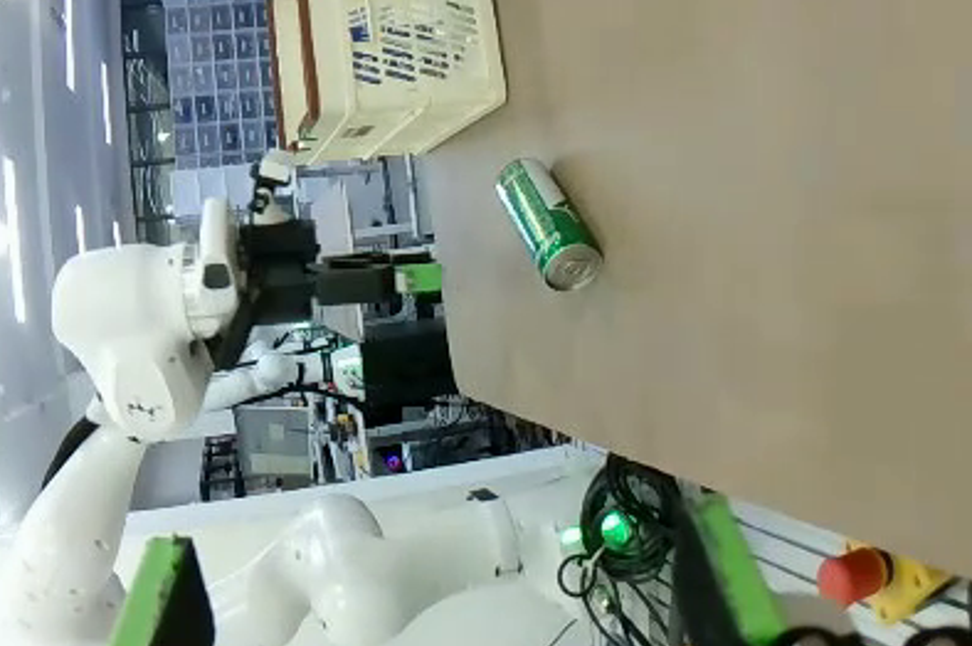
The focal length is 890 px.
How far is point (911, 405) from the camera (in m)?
0.39
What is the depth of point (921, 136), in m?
0.37
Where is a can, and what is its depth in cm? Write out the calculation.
Pixel: (546, 228)
Edges: (524, 240), (573, 207)
Size in the image = √((573 − 524)² + (240 − 207)²) = 59 px
Physical size ≈ 5.1 cm
Distance from the camera = focal length × physical size ÷ size in the image = 890 × 5.1 ÷ 59 = 76.9 cm
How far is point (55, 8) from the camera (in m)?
5.04
